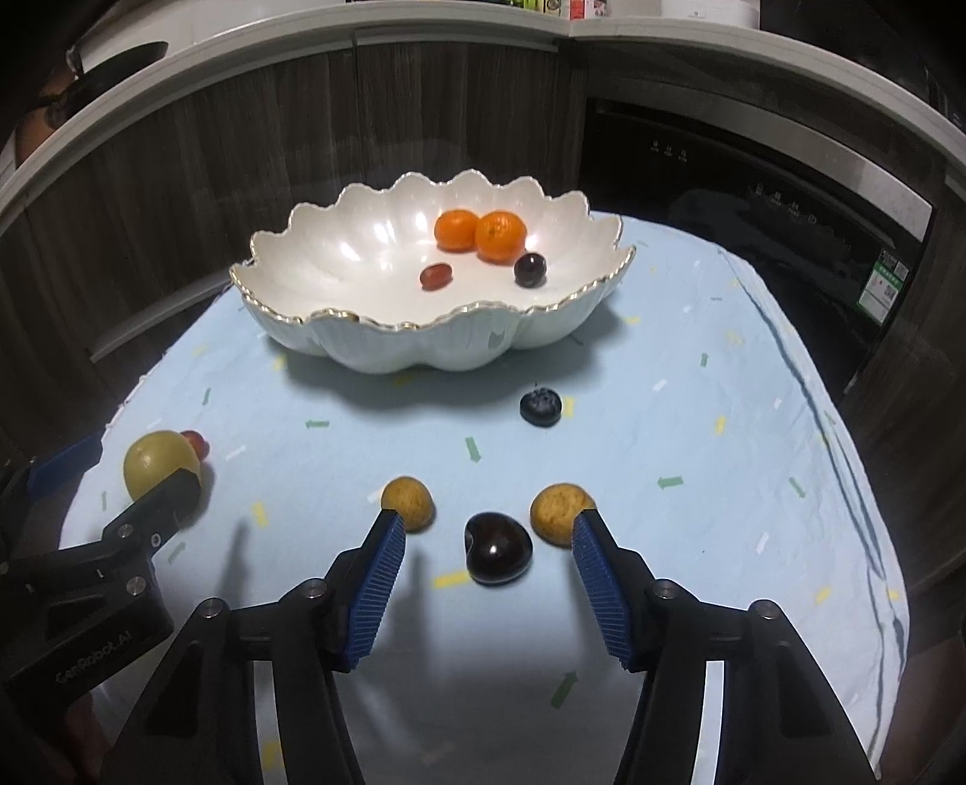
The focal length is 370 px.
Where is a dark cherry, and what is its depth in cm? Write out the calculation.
Position in the image: (497, 548)
Endpoints: (465, 551), (533, 546)
Span in pixels = √((533 − 465)² + (551 − 546)²) = 68 px
True span ≈ 2.6 cm
Depth = focal length × true span ÷ span in pixels = 370 × 2.6 ÷ 68 = 14.1 cm
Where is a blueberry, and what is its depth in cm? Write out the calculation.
Position in the image: (540, 407)
Endpoints: (519, 407), (562, 407)
Span in pixels = 562 − 519 = 43 px
True span ≈ 2.3 cm
Depth = focal length × true span ÷ span in pixels = 370 × 2.3 ÷ 43 = 19.8 cm
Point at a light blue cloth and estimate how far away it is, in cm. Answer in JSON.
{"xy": [694, 435], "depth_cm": 19.1}
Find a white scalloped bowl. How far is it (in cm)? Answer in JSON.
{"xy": [386, 344], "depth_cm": 16.3}
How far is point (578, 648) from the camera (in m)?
0.122
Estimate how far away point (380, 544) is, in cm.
9.4
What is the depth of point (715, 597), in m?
0.129
